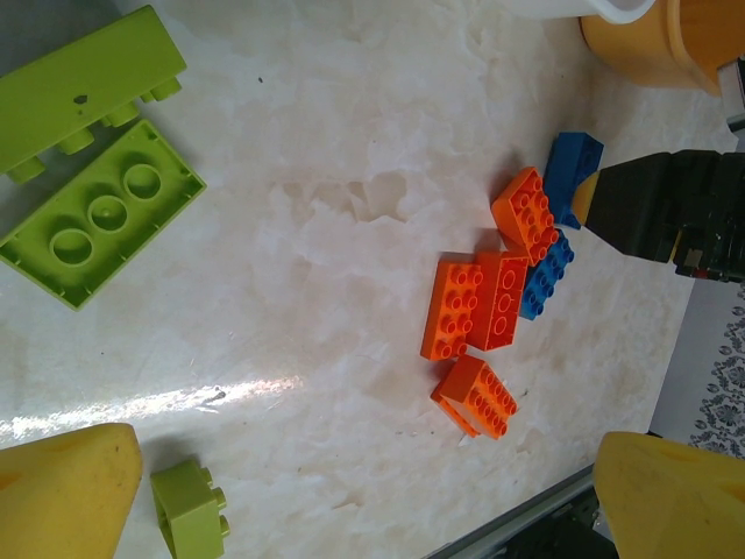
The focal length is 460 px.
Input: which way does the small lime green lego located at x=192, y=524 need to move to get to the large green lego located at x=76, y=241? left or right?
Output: left
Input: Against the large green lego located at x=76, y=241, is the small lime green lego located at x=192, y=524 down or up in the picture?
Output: down
